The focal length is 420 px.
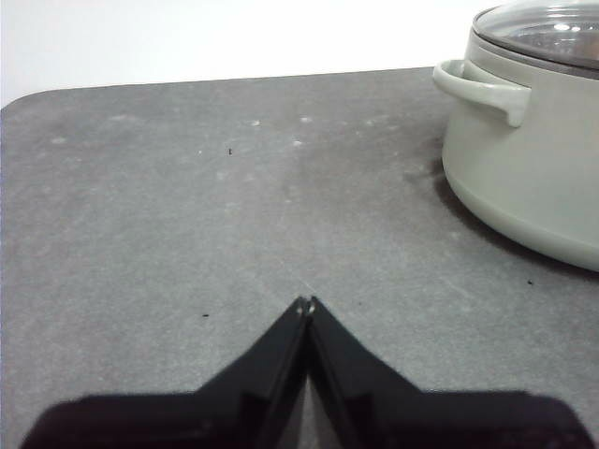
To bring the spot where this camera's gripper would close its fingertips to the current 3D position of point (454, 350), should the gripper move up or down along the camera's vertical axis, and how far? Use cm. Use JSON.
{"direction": "down", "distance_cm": 4.6}

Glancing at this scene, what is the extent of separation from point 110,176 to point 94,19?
355 mm

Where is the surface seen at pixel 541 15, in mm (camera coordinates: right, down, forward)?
(200, -179, 364)

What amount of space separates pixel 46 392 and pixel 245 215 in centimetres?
18.9

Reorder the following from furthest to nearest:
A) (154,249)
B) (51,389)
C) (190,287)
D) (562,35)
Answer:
(562,35) → (154,249) → (190,287) → (51,389)

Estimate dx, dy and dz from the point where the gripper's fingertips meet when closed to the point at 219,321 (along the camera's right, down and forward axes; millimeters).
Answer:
(-55, 34, 136)

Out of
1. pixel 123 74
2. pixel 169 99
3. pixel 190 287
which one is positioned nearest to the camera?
pixel 190 287

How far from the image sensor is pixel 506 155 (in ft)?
0.92

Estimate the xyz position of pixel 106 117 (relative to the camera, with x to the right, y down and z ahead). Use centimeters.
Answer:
(-26.6, -14.3, 56.8)

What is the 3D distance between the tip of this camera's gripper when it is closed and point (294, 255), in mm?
187

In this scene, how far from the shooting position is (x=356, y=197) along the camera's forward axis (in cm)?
38.6

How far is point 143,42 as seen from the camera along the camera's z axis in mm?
665

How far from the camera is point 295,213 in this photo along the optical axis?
1.202ft

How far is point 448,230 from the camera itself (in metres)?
0.34

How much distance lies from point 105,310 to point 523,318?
0.27 metres

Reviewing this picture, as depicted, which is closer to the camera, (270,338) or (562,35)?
(270,338)

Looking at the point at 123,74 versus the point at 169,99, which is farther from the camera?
the point at 123,74

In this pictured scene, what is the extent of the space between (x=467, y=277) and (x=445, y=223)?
6.5 cm

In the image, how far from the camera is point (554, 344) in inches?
9.78

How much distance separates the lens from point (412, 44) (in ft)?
2.33

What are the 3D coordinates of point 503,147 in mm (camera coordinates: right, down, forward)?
(129, -51, 280)

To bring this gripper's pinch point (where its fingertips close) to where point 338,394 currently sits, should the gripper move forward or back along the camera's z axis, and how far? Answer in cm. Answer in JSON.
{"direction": "back", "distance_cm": 5.4}

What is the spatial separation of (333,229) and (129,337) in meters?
0.17

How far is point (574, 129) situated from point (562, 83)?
0.03 meters

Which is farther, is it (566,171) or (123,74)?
(123,74)

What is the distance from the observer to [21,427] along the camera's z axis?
0.21 m

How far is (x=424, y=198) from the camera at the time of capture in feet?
1.25
